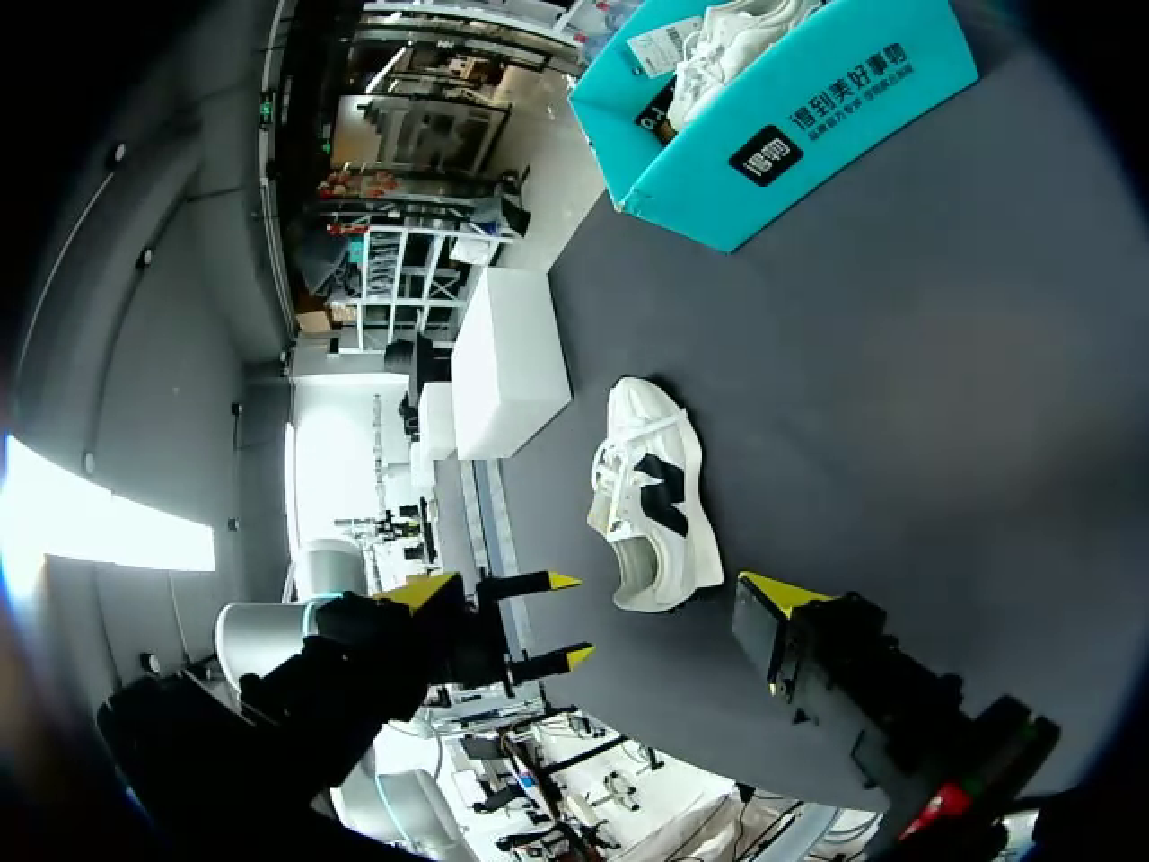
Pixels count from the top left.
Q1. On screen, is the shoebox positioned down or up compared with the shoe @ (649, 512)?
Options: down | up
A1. up

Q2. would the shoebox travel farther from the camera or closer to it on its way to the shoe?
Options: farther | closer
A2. farther

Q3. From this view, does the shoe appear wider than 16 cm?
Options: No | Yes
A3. No

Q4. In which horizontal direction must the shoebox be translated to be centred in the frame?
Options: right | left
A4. left

